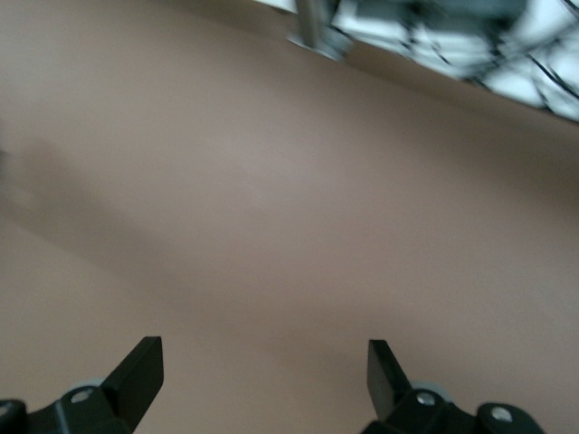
- the point at (3, 315) distance from lens: 60.4 centimetres
- the point at (20, 259) distance from lens: 60.5 centimetres
- the point at (53, 163) distance from lens: 60.6 centimetres
- the point at (268, 251) distance from lens: 54.1 centimetres
